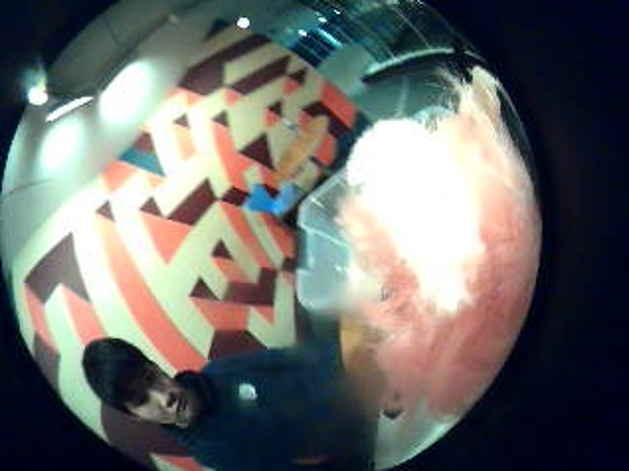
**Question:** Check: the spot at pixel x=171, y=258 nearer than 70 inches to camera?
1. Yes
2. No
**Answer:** 1

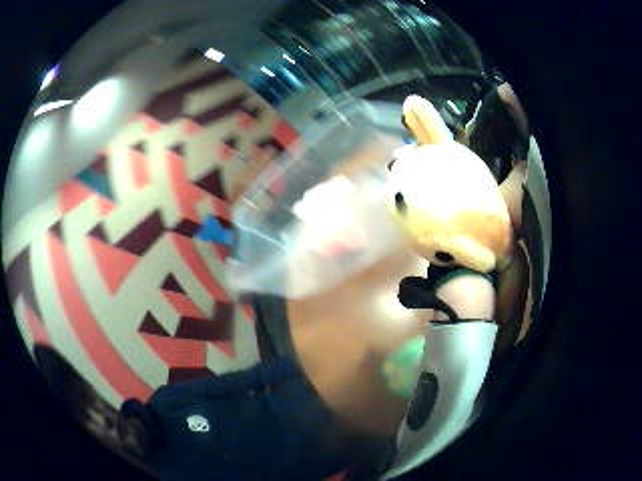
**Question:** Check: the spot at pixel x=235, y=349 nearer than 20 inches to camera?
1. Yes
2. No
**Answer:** 2

